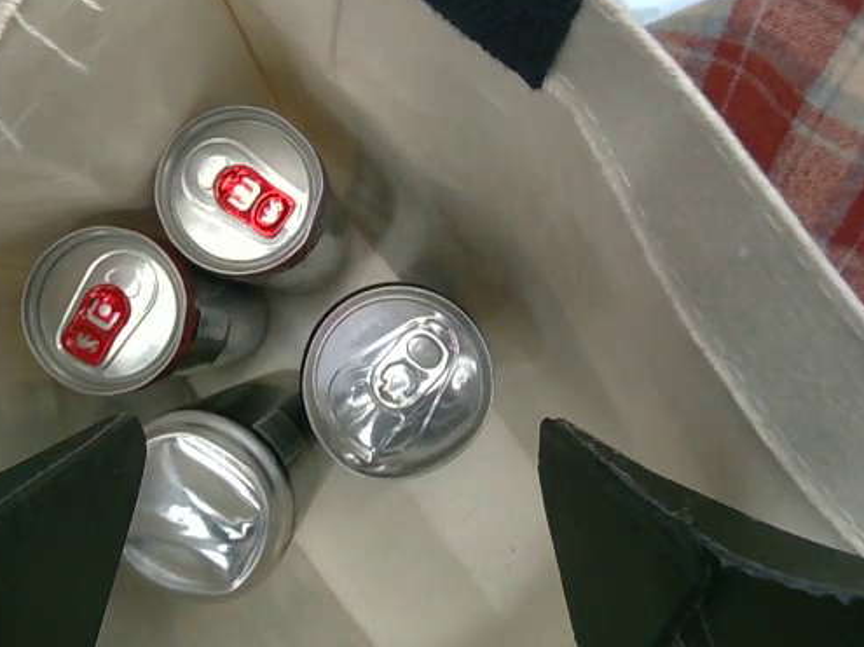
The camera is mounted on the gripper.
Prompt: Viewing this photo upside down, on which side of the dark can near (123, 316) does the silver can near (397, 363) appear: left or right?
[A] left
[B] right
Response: [A] left

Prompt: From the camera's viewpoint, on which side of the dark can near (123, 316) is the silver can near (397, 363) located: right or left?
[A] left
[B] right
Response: [B] right

